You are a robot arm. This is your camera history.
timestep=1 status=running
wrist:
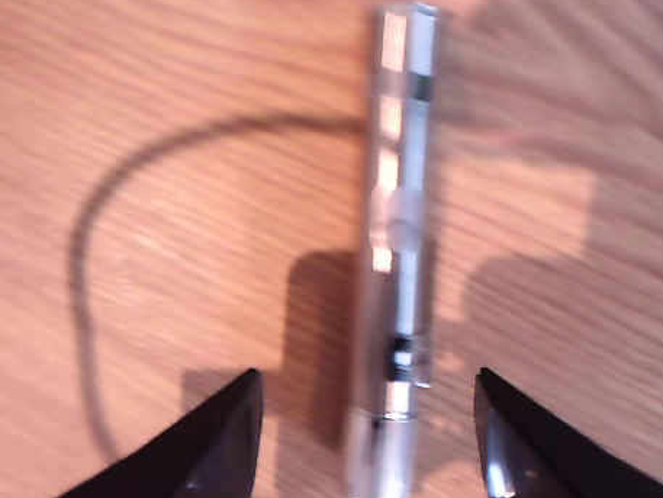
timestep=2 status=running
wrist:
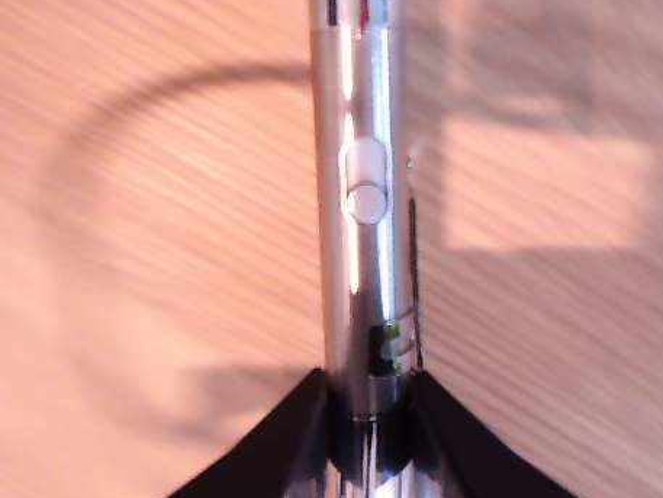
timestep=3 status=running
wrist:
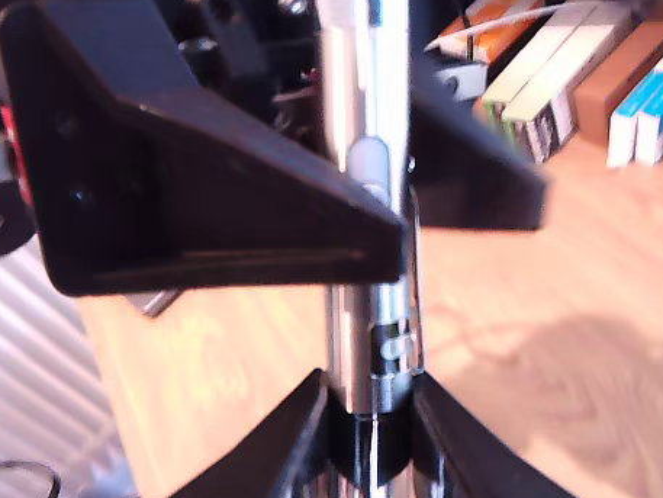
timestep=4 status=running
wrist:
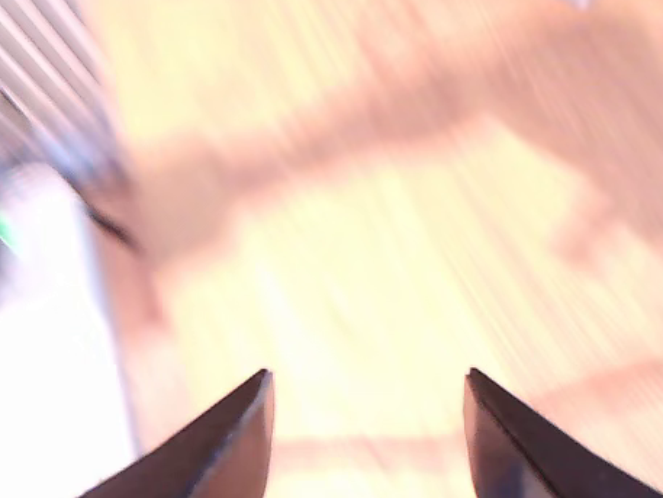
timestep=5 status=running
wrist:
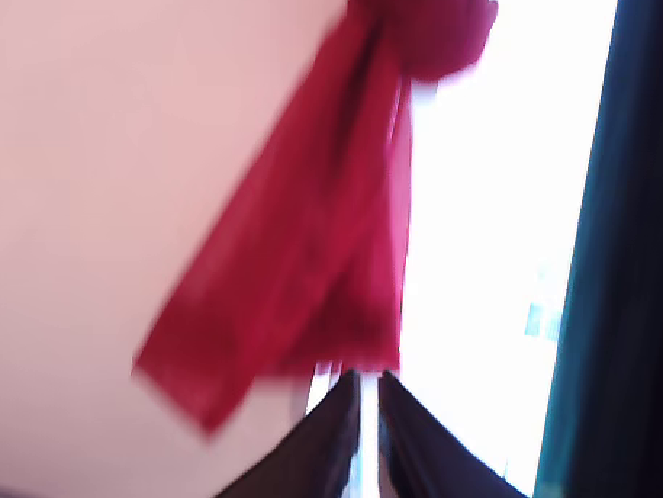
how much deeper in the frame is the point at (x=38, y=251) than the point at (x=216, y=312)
163 mm
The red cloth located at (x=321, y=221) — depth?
465 mm
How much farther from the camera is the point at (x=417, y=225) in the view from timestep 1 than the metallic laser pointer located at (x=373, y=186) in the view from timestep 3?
33 mm
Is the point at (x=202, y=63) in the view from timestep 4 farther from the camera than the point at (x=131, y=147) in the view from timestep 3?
yes
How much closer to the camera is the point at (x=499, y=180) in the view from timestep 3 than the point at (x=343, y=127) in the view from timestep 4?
350 mm
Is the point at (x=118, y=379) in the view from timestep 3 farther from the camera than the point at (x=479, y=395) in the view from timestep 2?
yes
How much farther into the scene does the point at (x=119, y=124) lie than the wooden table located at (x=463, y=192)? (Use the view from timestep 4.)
87 mm
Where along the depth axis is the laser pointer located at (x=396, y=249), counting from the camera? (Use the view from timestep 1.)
141 mm
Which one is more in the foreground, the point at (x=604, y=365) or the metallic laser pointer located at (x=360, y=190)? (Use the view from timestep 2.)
the metallic laser pointer located at (x=360, y=190)
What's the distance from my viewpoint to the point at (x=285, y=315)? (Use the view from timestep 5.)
449 mm
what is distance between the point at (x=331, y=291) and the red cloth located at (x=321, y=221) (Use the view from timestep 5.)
54 mm
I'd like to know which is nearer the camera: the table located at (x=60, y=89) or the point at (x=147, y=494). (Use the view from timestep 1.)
the point at (x=147, y=494)
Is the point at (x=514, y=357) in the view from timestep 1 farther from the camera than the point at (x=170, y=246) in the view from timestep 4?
no
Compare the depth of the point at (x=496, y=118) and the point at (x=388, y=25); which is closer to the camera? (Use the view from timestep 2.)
the point at (x=388, y=25)
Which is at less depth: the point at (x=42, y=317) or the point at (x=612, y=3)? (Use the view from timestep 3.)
the point at (x=612, y=3)
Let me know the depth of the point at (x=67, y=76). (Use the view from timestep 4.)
1033 mm
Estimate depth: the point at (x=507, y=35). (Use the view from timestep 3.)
649 mm
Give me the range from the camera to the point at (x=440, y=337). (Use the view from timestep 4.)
390 mm
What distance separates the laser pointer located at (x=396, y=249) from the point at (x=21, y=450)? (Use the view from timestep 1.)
108 mm
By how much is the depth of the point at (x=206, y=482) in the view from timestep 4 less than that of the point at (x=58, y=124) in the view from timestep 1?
66 mm
